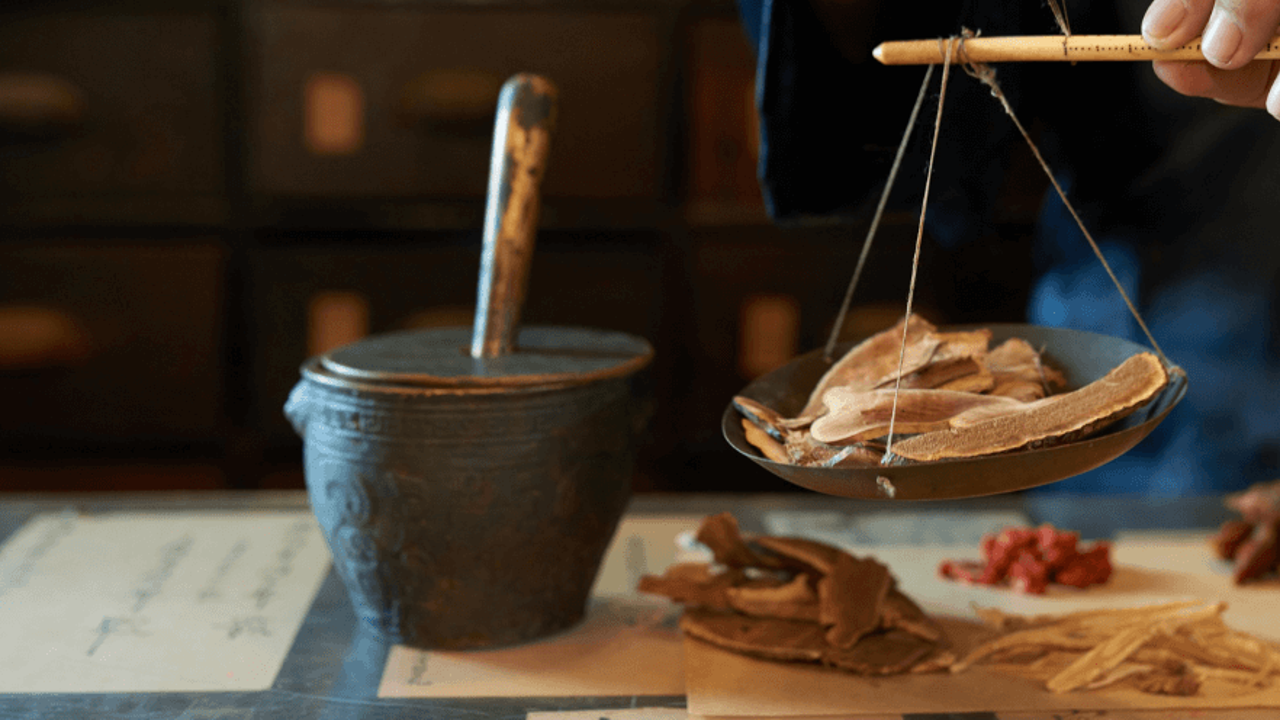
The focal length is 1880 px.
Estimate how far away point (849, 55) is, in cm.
76.5
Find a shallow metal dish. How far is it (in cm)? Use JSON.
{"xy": [965, 469], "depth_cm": 50.6}
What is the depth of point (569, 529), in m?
0.632
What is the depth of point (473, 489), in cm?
61.2
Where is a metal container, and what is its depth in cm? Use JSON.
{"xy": [473, 443], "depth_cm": 60.8}
